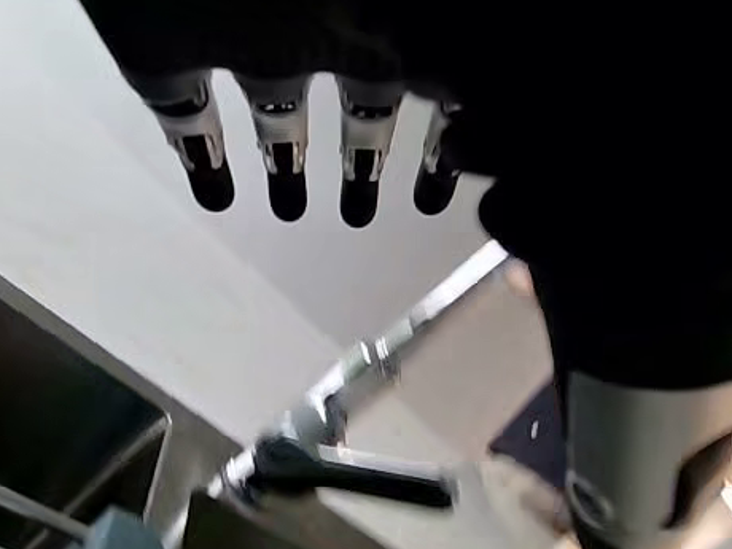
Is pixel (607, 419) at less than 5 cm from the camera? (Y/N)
N
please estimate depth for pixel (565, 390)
~7.8 cm
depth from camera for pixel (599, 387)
~7.2 cm
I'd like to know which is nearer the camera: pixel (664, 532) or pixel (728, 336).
pixel (728, 336)
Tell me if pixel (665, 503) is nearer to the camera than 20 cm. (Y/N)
Y
